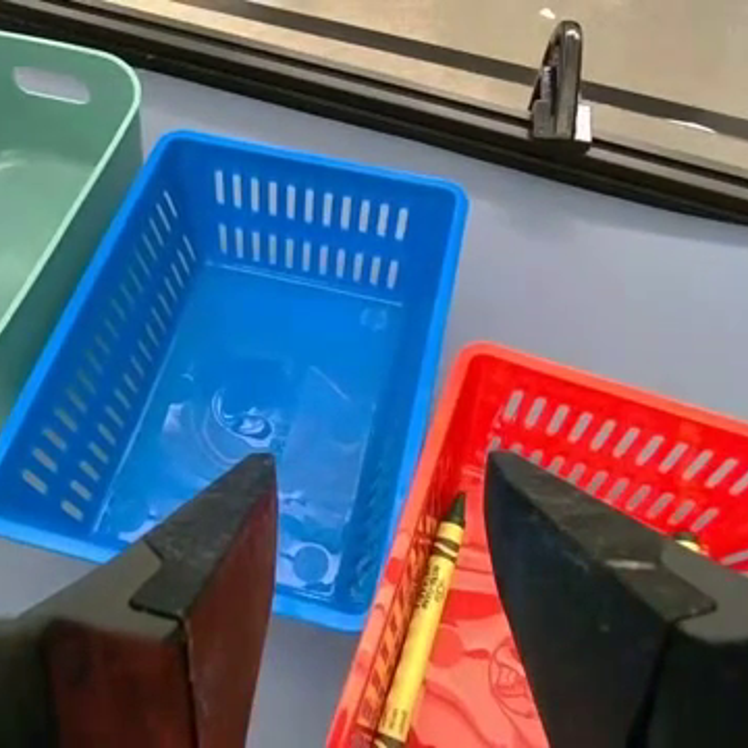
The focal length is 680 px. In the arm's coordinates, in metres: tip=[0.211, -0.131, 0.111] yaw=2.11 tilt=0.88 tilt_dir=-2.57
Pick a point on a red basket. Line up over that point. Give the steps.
Red basket: pixel (703, 474)
Spot straight below the gripper: (375, 578)
Gap right in the picture ≈ 0.101 m
Gap up in the picture ≈ 0.036 m
Picture right, in the arm's axes = (cos(yaw), sin(yaw)) = (cos(2.11), sin(2.11)) = (-0.513, 0.858)
Picture up, in the arm's axes = (-sin(yaw), cos(yaw)) = (-0.858, -0.513)
Move = gap right × picture right + gap up × picture up = 0.101 × (-0.513, 0.858) + 0.036 × (-0.858, -0.513) = (-0.083, 0.068) m
Target = tip + move = (0.211, -0.131) + (-0.083, 0.068) = (0.128, -0.063) m
Length of the move = √((-0.083)² + 0.068²) = 0.107 m
Lined up to begin with (within 0.02 m)? 0.107 ≥ 0.02, so no
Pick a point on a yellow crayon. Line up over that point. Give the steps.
Yellow crayon: pixel (406, 682)
Spot straight below the gripper: (375, 578)
Gap right in the picture ≈ 0.011 m
Gap up in the picture ≈ -0.019 m
Picture right, in the arm's axes = (cos(yaw), sin(yaw)) = (cos(2.11), sin(2.11)) = (-0.513, 0.858)
Picture up, in the arm's axes = (-sin(yaw), cos(yaw)) = (-0.858, -0.513)
Move = gap right × picture right + gap up × picture up = 0.011 × (-0.513, 0.858) + (-0.019) × (-0.858, -0.513) = (0.011, 0.019) m
Target = tip + move = (0.211, -0.131) + (0.011, 0.019) = (0.222, -0.112) m
Length of the move = √(0.011² + 0.019²) = 0.022 m
Lined up to begin with (within 0.02 m)? 0.022 ≥ 0.02, so no
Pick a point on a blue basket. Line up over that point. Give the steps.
Blue basket: pixel (246, 341)
Spot straight below the gripper: (375, 578)
Gap right in the picture ≈ -0.046 m
Gap up in the picture ≈ 0.103 m
Picture right, in the arm's axes = (cos(yaw), sin(yaw)) = (cos(2.11), sin(2.11)) = (-0.513, 0.858)
Picture up, in the arm's axes = (-sin(yaw), cos(yaw)) = (-0.858, -0.513)
Move = gap right × picture right + gap up × picture up = -0.046 × (-0.513, 0.858) + 0.103 × (-0.858, -0.513) = (-0.065, -0.092) m
Target = tip + move = (0.211, -0.131) + (-0.065, -0.092) = (0.146, -0.223) m
Length of the move = √((-0.065)² + (-0.092)²) = 0.113 m
Lined up to begin with (within 0.02 m)? 0.113 ≥ 0.02, so no
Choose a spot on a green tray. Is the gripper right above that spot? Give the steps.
Green tray: pixel (19, 148)
Spot straight below the gripper: (375, 578)
Gap right in the picture ≈ -0.152 m
Gap up in the picture ≈ 0.198 m
Picture right, in the arm's axes = (cos(yaw), sin(yaw)) = (cos(2.11), sin(2.11)) = (-0.513, 0.858)
Picture up, in the arm's axes = (-sin(yaw), cos(yaw)) = (-0.858, -0.513)
Move = gap right × picture right + gap up × picture up = -0.152 × (-0.513, 0.858) + 0.198 × (-0.858, -0.513) = (-0.092, -0.232) m
Target = tip + move = (0.211, -0.131) + (-0.092, -0.232) = (0.119, -0.363) m
Length of the move = √((-0.092)² + (-0.232)²) = 0.250 m
Lined up (within 0.02 m)? 0.250 ≥ 0.02, so no
